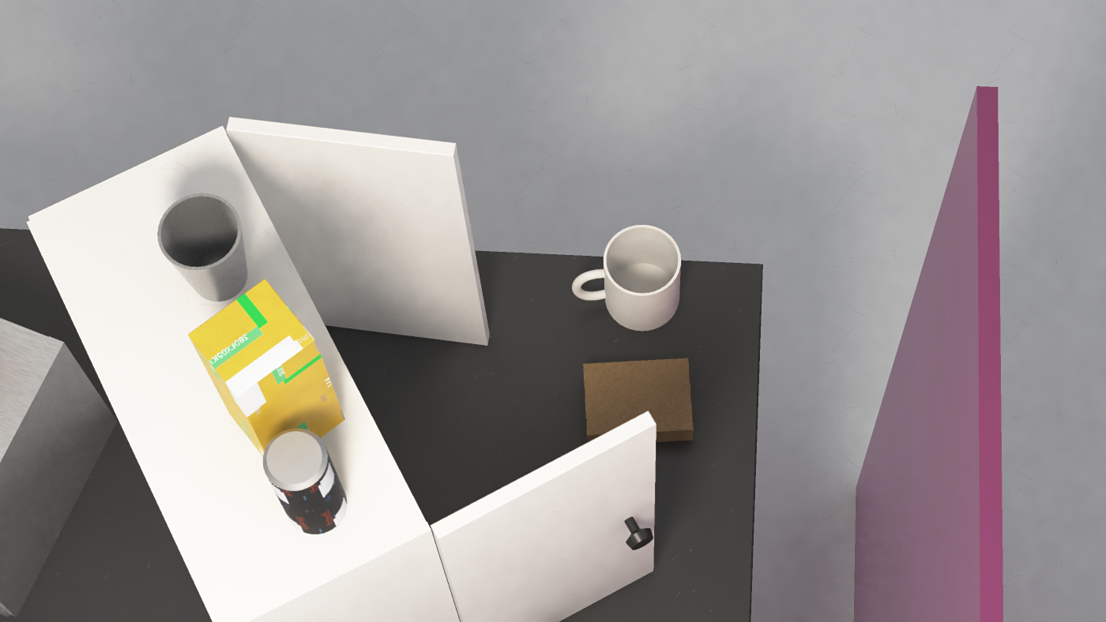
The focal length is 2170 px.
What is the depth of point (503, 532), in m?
1.95
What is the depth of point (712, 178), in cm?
345.2
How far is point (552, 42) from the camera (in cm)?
355.6
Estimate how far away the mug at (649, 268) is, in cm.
243.8
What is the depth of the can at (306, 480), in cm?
176.3
